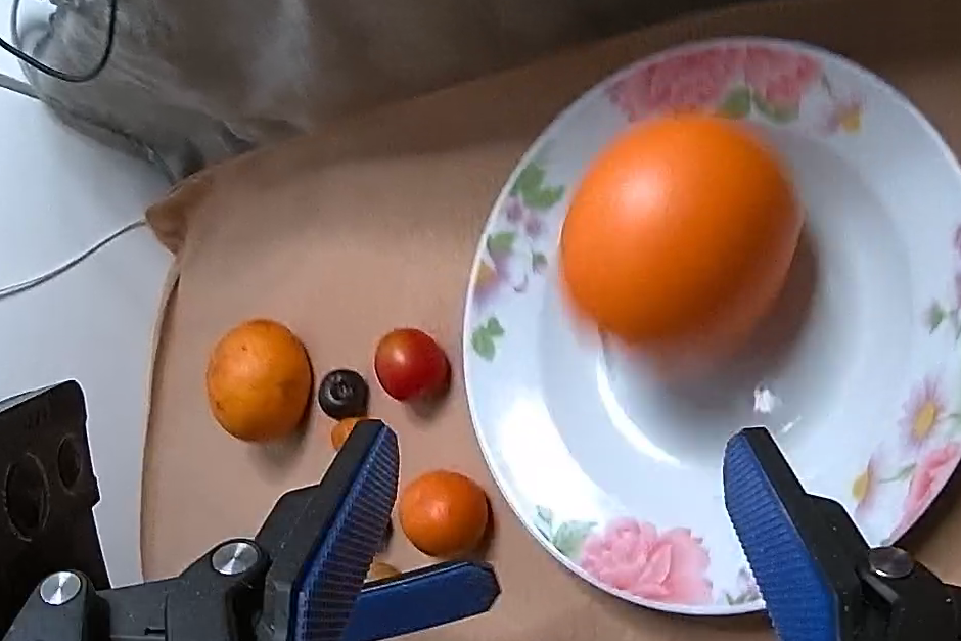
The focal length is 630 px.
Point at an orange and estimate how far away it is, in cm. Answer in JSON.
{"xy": [678, 228], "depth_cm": 14.5}
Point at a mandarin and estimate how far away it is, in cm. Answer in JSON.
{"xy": [445, 511], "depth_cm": 22.7}
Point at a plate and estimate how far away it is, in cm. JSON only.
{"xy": [652, 565], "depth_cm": 17.2}
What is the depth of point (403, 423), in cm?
28.4
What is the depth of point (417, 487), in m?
0.237
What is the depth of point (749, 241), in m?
0.146
